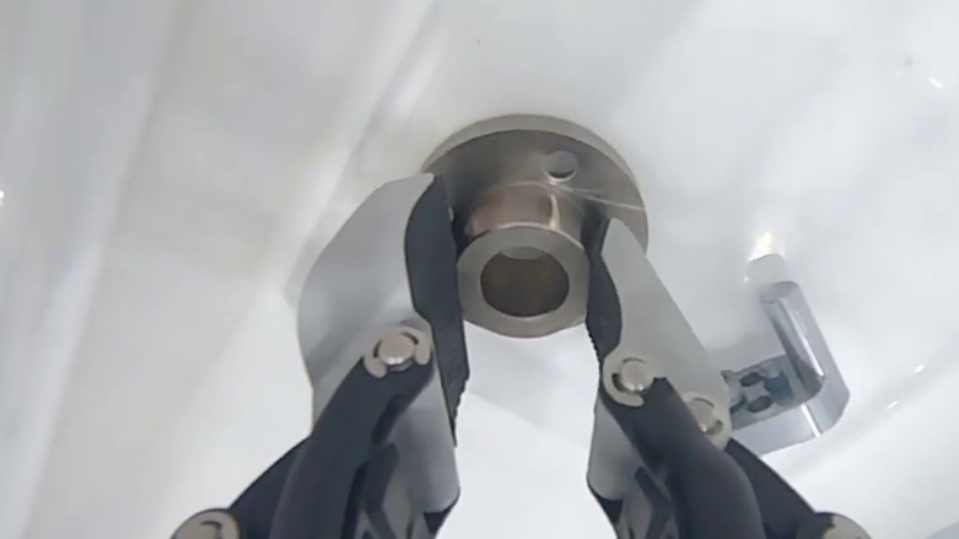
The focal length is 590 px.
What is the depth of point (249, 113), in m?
0.13
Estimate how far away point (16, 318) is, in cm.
16.5
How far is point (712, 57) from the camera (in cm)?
11.9
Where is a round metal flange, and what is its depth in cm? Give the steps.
Pixel: (524, 178)
Edge pixels: (515, 116), (571, 324)
Size in pixels = √((571 - 515)² + (324 - 116)²) = 215 px
True size ≈ 4.7 cm
Distance from the camera = focal length × true size / size in pixels = 590 × 4.7 / 215 = 12.9 cm
